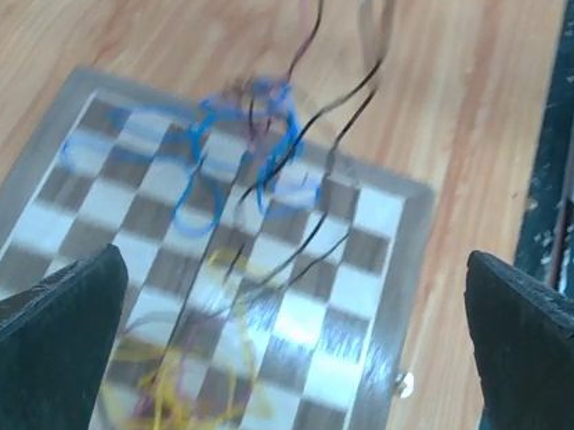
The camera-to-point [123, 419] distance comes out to 35.2cm.
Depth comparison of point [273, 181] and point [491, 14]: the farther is point [491, 14].
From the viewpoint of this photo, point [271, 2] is 53.2cm away.
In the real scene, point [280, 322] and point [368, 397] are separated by 7.3cm, point to point.
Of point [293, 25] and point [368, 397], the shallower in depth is point [368, 397].
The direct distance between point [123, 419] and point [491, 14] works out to 48.1cm.
